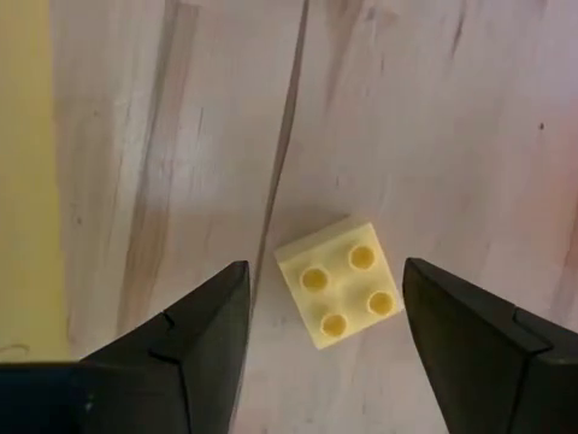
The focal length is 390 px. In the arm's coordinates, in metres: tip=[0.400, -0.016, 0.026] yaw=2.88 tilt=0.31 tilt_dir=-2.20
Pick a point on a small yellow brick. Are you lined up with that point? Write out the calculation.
Small yellow brick: at (338, 280)
Where the gripper would land: (326, 271)
Error right in the picture ≈ 0.005 m
Error up in the picture ≈ -0.004 m
Picture right, in the arm's axes = (cos(yaw), sin(yaw)) = (cos(2.88), sin(2.88)) = (-0.966, 0.259)
Picture up, in the arm's axes = (-sin(yaw), cos(yaw)) = (-0.259, -0.966)
Move = error right × picture right + error up × picture up = 0.005 × (-0.966, 0.259) + (-0.004) × (-0.259, -0.966) = (-0.004, 0.005) m
Target = tip + move = (0.400, -0.016) + (-0.004, 0.005) = (0.396, -0.011) m
Length of the move = √((-0.004)² + 0.005²) = 0.006 m
Lined up (within 0.02 m)? 0.006 < 0.02, so yes
